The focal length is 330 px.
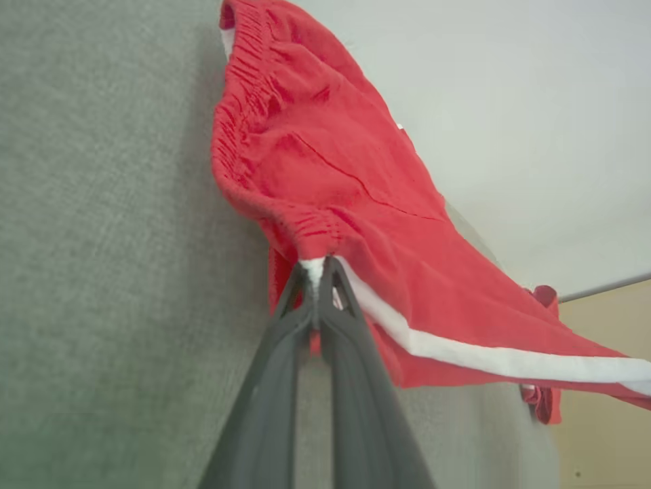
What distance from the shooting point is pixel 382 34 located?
17.90 inches

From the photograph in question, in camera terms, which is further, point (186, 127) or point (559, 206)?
point (559, 206)

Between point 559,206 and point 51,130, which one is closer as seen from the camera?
point 51,130

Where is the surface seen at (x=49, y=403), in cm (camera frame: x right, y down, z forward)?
(-7.8, 4.5, 8.5)

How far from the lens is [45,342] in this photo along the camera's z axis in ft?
0.29

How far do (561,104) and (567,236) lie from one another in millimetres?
443

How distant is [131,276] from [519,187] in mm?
778

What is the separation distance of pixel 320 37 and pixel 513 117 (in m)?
0.48

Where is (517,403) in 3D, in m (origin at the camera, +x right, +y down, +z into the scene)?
(0.235, 0.195, 0.395)

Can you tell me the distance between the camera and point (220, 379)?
124mm

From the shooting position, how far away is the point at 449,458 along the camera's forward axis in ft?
0.78

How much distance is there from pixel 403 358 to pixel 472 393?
18.7 centimetres

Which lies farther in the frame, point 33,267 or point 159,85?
point 159,85

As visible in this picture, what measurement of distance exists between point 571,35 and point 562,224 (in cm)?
49.2

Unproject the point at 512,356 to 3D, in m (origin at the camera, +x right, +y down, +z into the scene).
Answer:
(0.113, 0.068, 0.198)

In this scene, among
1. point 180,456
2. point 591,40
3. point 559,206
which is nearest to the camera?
point 180,456

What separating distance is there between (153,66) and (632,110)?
75.2 centimetres

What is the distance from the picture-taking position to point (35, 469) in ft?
0.26

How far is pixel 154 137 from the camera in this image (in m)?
0.14

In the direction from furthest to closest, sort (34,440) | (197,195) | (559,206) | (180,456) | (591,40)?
(559,206) → (591,40) → (197,195) → (180,456) → (34,440)

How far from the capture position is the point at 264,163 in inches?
6.86

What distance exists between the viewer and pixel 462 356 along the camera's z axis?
18.4cm

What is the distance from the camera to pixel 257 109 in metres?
0.18
